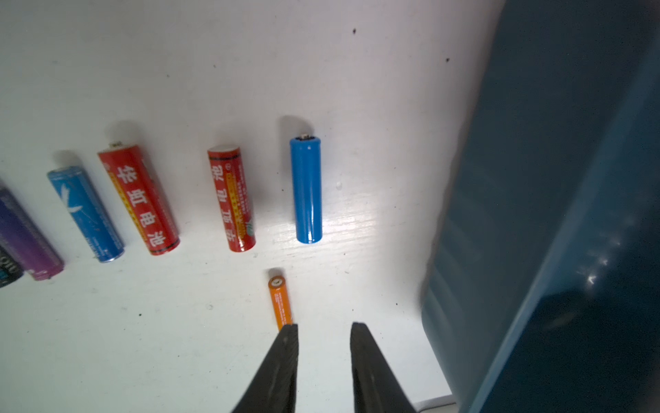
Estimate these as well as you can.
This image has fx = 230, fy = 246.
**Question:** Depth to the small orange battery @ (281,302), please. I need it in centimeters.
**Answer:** It's about 13.5 cm away.

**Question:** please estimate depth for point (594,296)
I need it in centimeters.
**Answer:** It's about 17.4 cm away.

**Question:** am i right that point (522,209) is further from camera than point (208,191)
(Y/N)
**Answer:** N

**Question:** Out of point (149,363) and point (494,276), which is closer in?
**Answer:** That would be point (494,276).

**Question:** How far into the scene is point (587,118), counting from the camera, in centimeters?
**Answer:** Roughly 6.2 cm.

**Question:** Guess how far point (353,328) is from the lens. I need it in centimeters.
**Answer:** 8.9 cm from the camera.

